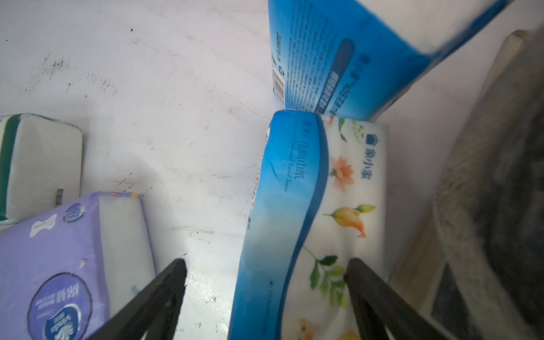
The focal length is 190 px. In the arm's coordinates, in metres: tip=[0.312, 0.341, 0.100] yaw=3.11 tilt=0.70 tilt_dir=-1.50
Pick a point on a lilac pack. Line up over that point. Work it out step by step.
Lilac pack: at (76, 260)
Where the gripper would land: (267, 271)
Gap right in the image ≈ -0.136 m
Gap up in the image ≈ -0.005 m, ignoring height (the point only appears above the landing spot because of the viewpoint)
Image right, in the arm's axes = (cos(yaw), sin(yaw)) = (cos(3.11), sin(3.11)) = (-1.000, 0.032)
Image up, in the arm's axes = (-sin(yaw), cos(yaw)) = (-0.032, -1.000)
Move = gap right × image right + gap up × image up = -0.136 × (-1.000, 0.032) + (-0.005) × (-0.032, -1.000) = (0.136, 0.001) m
Target = tip + move = (0.312, 0.341) + (0.136, 0.001) = (0.448, 0.342) m
Distance to move = √(0.136² + 0.001²) = 0.136 m
Lined up before the move (within 0.02 m)? 0.136 ≥ 0.02, so no
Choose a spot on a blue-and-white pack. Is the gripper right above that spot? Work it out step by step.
Blue-and-white pack: at (352, 50)
Where the gripper would land: (267, 271)
Gap right in the image ≈ 0.038 m
Gap up in the image ≈ 0.088 m
Image right, in the arm's axes = (cos(yaw), sin(yaw)) = (cos(3.11), sin(3.11)) = (-1.000, 0.032)
Image up, in the arm's axes = (-sin(yaw), cos(yaw)) = (-0.032, -1.000)
Move = gap right × image right + gap up × image up = 0.038 × (-1.000, 0.032) + 0.088 × (-0.032, -1.000) = (-0.041, -0.087) m
Target = tip + move = (0.312, 0.341) + (-0.041, -0.087) = (0.271, 0.254) m
Distance to move = √((-0.041)² + (-0.087)²) = 0.096 m
Lined up (within 0.02 m)? 0.096 ≥ 0.02, so no
